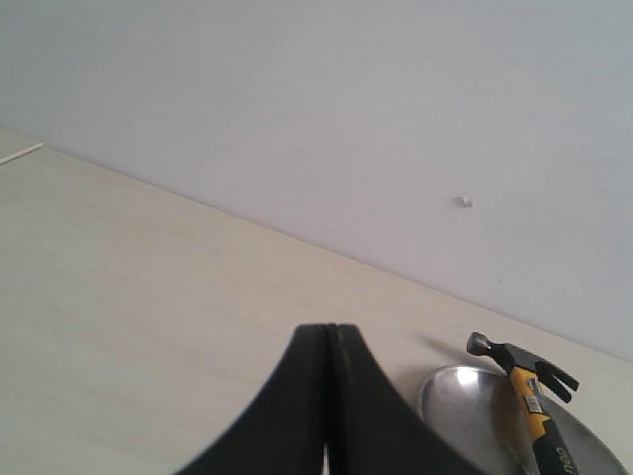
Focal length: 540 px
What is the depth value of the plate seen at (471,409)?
approx. 0.506 meters
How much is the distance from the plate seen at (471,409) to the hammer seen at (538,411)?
approx. 0.058 meters
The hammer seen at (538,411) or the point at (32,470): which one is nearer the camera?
the point at (32,470)
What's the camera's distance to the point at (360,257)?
approx. 0.705 meters
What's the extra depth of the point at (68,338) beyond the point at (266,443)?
approx. 0.346 meters
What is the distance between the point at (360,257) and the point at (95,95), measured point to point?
approx. 0.384 meters
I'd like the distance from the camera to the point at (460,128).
approx. 0.614 meters
